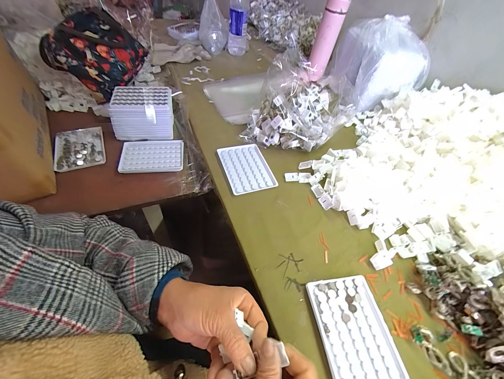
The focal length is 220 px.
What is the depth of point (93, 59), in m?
0.529
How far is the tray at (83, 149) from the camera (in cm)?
49.3
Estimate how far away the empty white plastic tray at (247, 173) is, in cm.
46.3
